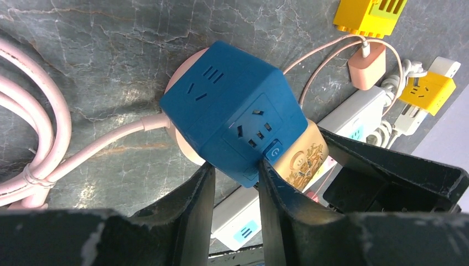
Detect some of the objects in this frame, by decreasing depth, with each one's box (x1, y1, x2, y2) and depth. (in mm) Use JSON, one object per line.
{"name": "white power strip", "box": [394, 57, 461, 136], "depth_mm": 436}
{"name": "yellow plug adapter", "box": [399, 71, 456, 116], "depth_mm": 393}
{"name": "white cable", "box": [381, 59, 428, 100], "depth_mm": 362}
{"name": "white power strip", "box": [211, 86, 387, 250], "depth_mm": 287}
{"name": "pink power adapter", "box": [348, 43, 386, 90], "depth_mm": 285}
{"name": "white plug", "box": [361, 41, 371, 58], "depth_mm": 278}
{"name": "yellow plug adapter", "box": [333, 0, 407, 38], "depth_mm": 225}
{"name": "pink cable", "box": [0, 40, 169, 208], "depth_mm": 147}
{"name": "blue plastic box", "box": [160, 41, 308, 187], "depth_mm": 118}

